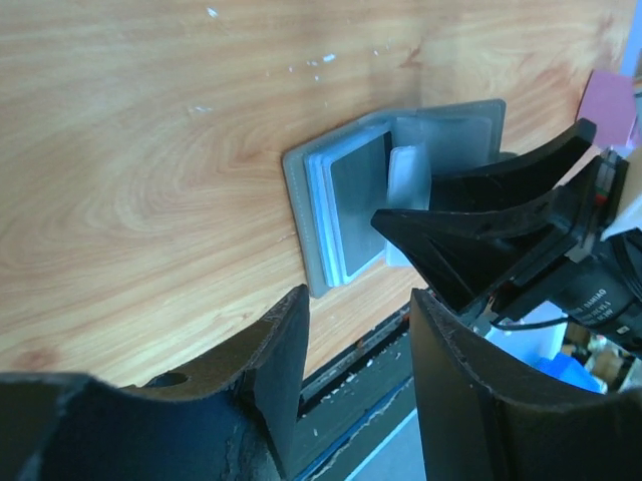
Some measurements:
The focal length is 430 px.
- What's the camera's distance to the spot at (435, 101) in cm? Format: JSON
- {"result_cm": 31.5}
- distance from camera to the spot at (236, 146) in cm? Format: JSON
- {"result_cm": 21.7}
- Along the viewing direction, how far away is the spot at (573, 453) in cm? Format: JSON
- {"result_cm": 3.9}
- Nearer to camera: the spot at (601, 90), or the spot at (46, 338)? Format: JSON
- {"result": "spot at (46, 338)"}
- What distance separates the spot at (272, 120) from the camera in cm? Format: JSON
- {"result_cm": 22.5}
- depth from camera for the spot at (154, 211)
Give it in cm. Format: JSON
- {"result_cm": 20.0}
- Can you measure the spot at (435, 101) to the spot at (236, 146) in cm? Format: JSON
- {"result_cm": 17.0}
